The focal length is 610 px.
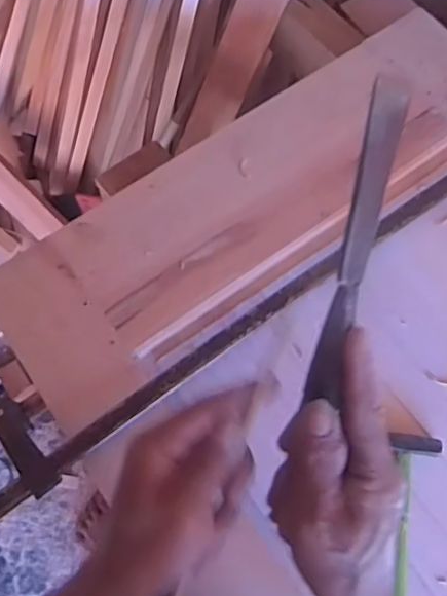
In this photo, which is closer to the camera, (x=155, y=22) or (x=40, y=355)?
(x=40, y=355)

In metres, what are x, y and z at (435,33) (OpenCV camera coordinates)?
(0.318, -0.398, 0.920)

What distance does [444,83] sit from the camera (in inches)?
34.73

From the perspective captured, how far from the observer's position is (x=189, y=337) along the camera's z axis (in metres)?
0.756

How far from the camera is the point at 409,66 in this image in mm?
905

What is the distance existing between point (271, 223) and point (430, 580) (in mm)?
457

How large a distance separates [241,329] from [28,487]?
302 mm

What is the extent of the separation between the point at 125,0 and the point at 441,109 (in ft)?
2.160

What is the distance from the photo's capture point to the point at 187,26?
108.3 cm

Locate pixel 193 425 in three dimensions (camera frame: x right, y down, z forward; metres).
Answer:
(-0.018, 0.076, 0.363)

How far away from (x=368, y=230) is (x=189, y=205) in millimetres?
489

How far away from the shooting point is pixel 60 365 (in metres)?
0.736

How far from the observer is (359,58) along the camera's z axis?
91.4 cm

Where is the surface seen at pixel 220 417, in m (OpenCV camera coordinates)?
(-0.002, 0.072, 0.365)

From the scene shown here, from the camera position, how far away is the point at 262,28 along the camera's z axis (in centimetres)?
103.5

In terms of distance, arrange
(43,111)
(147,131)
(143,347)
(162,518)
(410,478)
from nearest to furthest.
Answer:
(162,518), (410,478), (143,347), (147,131), (43,111)

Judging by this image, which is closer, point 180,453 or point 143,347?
point 180,453

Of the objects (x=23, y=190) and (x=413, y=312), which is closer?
(x=413, y=312)

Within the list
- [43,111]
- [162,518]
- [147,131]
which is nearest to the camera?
[162,518]

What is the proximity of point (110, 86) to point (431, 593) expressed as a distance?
3.544 ft

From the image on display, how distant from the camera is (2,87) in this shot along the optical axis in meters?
1.410

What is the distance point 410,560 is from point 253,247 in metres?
0.409

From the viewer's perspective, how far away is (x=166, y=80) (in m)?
1.173
